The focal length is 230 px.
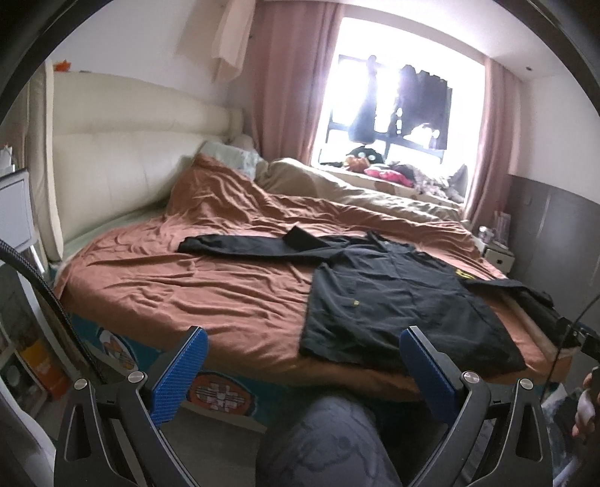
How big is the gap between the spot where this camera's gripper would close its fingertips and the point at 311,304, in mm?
334

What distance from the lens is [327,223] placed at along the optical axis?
1063 mm

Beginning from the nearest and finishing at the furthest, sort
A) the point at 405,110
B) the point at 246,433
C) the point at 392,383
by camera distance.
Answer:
1. the point at 392,383
2. the point at 246,433
3. the point at 405,110

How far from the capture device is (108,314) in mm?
336

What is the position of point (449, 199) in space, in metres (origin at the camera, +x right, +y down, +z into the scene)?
(1.467, -0.571, 1.881)

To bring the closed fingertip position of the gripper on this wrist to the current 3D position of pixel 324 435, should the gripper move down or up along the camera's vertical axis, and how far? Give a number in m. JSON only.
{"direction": "down", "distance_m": 0.186}

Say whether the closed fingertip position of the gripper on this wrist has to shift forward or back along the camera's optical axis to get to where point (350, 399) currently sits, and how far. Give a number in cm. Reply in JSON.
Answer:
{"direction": "forward", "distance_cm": 16.6}

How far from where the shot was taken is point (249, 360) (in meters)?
0.326

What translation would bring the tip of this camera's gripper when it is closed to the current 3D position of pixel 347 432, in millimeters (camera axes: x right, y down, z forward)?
(58, 187, 95)

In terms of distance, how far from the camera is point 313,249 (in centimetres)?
71.0

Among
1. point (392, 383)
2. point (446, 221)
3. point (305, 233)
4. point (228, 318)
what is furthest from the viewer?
point (446, 221)

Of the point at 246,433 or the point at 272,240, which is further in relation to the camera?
the point at 272,240

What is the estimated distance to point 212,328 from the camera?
0.351m

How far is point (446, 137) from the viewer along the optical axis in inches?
68.74

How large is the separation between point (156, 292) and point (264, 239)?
0.427m

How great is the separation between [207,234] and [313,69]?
1.477 meters

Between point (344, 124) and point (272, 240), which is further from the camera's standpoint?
point (344, 124)

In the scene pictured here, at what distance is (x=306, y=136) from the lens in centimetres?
157.7

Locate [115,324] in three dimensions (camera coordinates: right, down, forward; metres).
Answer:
(-0.380, 0.137, 0.340)

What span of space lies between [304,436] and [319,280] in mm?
367

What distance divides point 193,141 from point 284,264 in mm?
1036

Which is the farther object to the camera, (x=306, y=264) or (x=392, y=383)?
(x=306, y=264)

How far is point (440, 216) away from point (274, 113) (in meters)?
1.379

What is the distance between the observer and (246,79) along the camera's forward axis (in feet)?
4.494

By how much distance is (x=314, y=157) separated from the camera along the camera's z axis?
5.659ft

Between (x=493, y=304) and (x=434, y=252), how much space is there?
43.5 centimetres

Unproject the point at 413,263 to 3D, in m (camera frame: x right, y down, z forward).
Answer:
(0.403, 0.025, 0.761)
